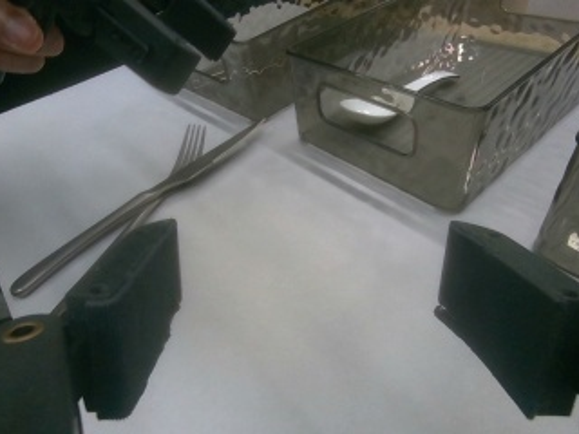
How much distance separates the camera from the surface at (0,123)? (in cm) A rough figure will do. Spell it out. forty-three centimetres
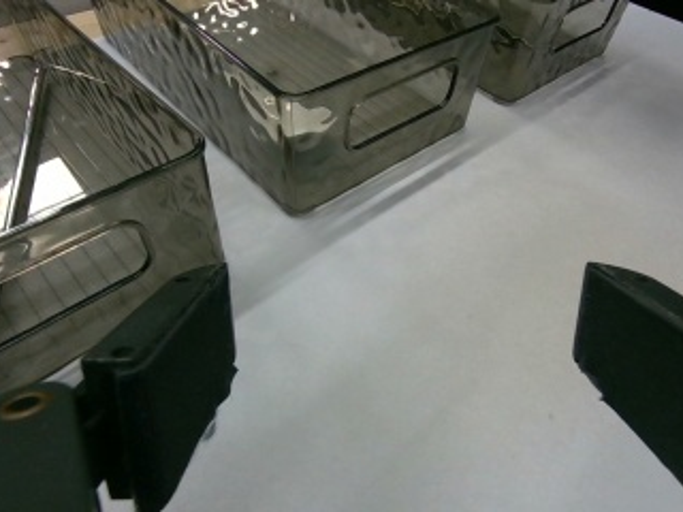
How much distance separates the camera from the surface at (248,43)? (in cm) A rough figure will do. Spell it out. thirty-seven centimetres
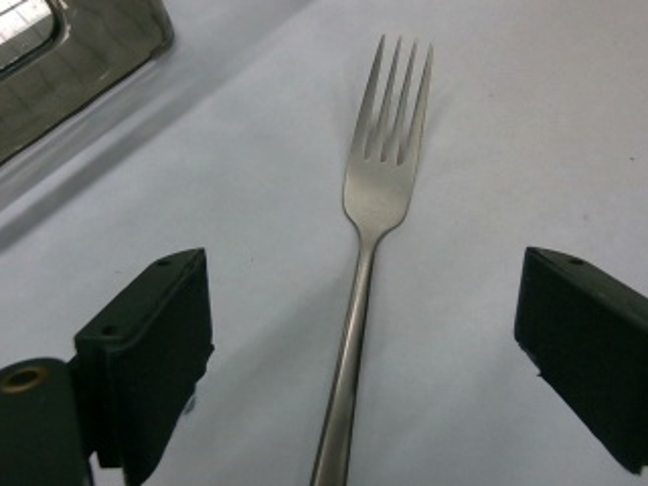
How much distance separates the camera from the surface at (628,134)? (in cm) A rough figure will do. Spell it out. sixteen centimetres
